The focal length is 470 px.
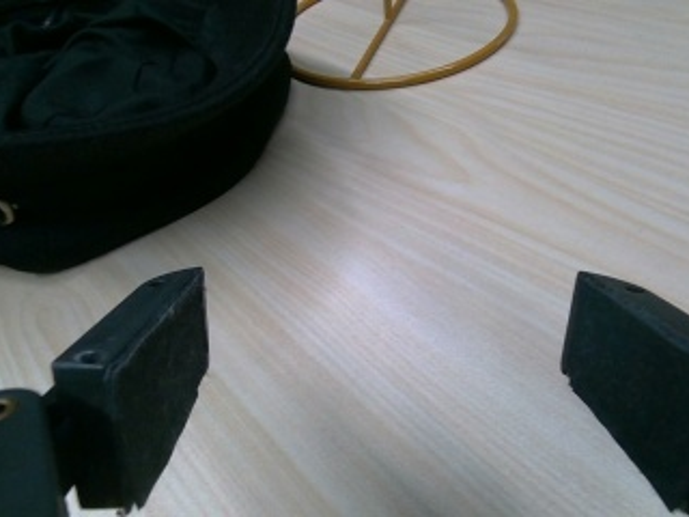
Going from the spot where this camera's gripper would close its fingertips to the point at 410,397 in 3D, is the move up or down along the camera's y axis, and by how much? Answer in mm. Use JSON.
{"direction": "down", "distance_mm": 37}

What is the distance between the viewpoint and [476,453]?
0.134 meters

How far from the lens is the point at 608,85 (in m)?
0.231

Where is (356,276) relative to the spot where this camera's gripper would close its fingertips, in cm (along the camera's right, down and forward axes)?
(-0.3, 0.1, 6.8)

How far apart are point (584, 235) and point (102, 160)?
18.6cm

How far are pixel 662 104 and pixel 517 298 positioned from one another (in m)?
0.132

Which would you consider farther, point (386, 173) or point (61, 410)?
point (386, 173)

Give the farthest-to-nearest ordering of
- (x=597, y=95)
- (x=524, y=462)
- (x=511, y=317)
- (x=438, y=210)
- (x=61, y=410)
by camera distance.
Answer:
(x=597, y=95) > (x=438, y=210) > (x=511, y=317) > (x=524, y=462) > (x=61, y=410)

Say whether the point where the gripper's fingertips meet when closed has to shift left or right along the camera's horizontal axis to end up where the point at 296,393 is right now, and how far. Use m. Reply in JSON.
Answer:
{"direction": "left", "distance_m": 0.023}

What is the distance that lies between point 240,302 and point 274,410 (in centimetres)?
4.7

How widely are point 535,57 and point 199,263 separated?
20.9 cm

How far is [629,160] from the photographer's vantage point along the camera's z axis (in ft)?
0.647

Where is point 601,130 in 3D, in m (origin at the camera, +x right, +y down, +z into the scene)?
(0.116, -0.058, 0.212)

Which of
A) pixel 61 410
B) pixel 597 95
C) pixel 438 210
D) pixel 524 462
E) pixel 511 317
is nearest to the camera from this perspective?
pixel 61 410

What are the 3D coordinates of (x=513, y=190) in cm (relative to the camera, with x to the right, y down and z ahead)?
(7.1, -2.8, 19.7)

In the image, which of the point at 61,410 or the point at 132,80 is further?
the point at 132,80

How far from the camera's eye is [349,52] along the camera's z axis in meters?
0.289

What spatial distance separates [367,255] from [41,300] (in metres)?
0.139

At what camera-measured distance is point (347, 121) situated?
24.5cm

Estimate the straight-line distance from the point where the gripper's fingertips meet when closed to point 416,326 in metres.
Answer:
0.056

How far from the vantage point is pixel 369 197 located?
207 mm

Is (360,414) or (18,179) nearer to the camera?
(360,414)

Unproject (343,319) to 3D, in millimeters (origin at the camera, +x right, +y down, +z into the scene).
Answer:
(0, 22, 169)

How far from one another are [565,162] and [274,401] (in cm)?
15.6

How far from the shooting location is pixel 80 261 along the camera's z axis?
0.207m

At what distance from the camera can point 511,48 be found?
265 millimetres

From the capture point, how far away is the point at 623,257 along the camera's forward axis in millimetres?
167
